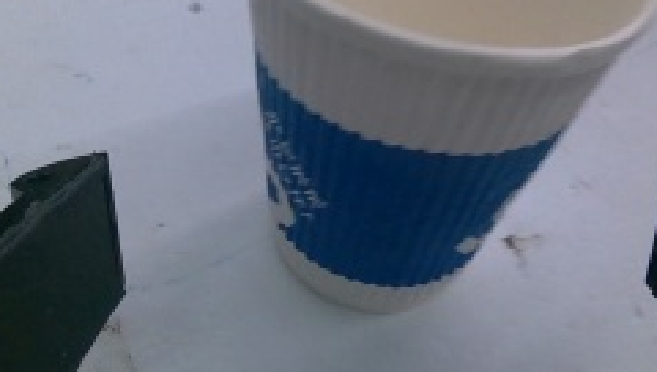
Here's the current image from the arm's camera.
Which is nearer to us in this shot, the spot at pixel column 398, row 198 or the spot at pixel column 647, row 351?
The spot at pixel column 398, row 198.
Find the real distance, not the image one, between the spot at pixel column 598, row 263 and the spot at pixel column 261, row 214.
103 mm.
what is distance between the spot at pixel column 529, row 157 and the spot at pixel column 647, row 351
86 mm.
Give the range difference of the spot at pixel column 261, row 214 relative to the spot at pixel column 529, row 157.
67 mm.
depth check: the spot at pixel column 242, row 160 beyond the spot at pixel column 17, row 335? True or false?
True.
For this image, determine the depth of the spot at pixel column 598, row 263.
179 mm.
Give the 3D distance separating the spot at pixel column 17, row 335 and the spot at pixel column 242, row 160.
126 mm.
